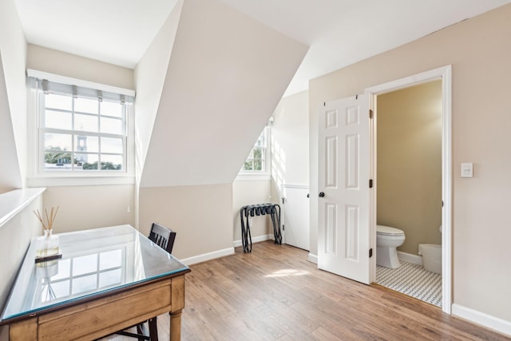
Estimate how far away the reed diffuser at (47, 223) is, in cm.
136.7
